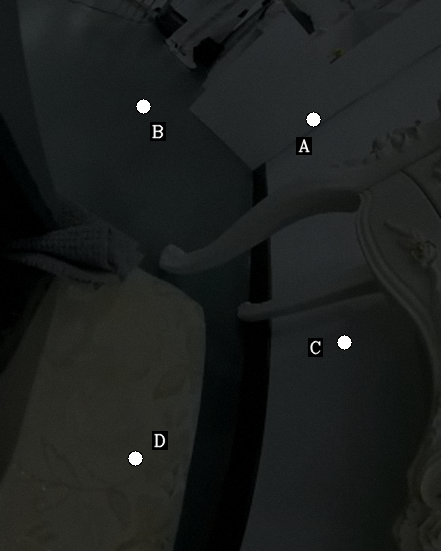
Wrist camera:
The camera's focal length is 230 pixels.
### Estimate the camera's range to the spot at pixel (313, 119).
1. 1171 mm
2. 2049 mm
1.

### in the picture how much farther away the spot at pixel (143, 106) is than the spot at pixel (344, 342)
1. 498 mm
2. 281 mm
2.

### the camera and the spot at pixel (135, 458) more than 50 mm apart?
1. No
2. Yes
2.

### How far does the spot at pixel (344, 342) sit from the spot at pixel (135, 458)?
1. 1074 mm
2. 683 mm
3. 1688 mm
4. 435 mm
2.

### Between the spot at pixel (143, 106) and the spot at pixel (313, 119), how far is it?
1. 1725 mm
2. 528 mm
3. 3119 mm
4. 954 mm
4.

